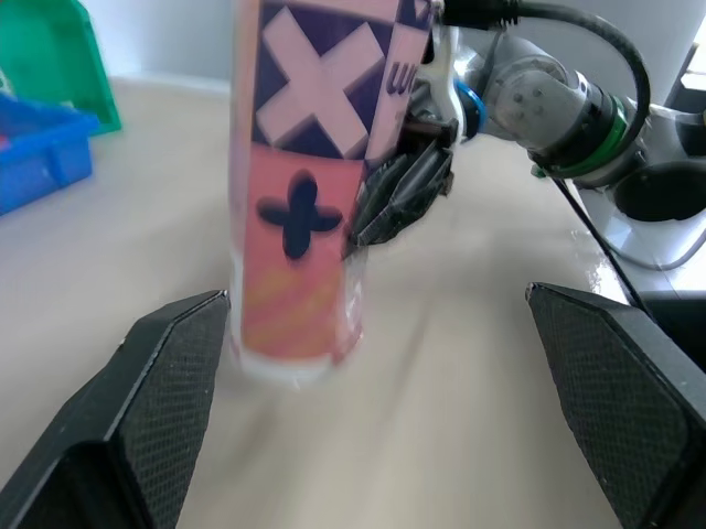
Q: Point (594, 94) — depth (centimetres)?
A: I'd estimate 29 cm.
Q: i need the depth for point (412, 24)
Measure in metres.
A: Estimated at 0.14 m.
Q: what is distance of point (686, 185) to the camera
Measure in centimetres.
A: It's 30 cm away.
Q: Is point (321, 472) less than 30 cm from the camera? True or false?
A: True
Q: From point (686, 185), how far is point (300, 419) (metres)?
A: They're about 0.31 m apart.
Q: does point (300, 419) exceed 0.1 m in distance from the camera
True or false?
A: True
